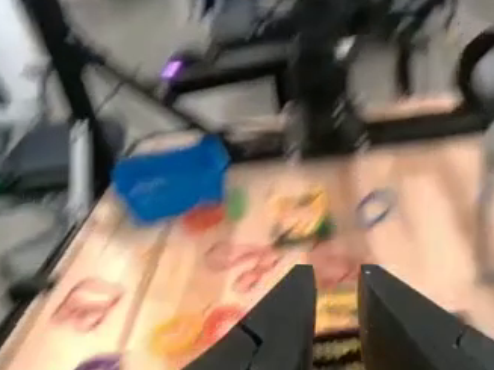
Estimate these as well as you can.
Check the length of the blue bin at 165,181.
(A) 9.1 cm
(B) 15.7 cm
(B)

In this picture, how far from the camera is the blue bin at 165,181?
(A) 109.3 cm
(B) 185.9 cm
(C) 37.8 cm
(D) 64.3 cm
(D)

